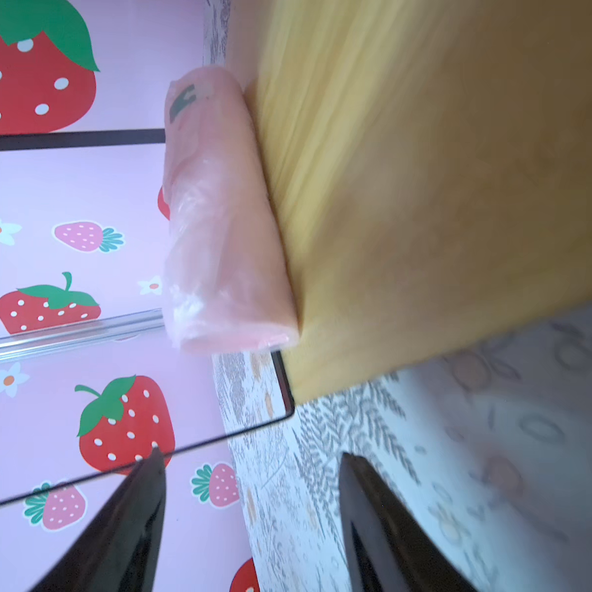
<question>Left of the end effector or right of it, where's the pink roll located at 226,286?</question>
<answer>left</answer>
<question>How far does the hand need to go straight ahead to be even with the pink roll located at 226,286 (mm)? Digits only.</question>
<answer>62</answer>
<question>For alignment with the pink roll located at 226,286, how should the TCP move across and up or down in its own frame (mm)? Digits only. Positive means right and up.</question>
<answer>[-10, 27]</answer>
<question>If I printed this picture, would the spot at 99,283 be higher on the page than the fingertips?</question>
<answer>yes</answer>
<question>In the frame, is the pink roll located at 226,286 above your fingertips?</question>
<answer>yes</answer>
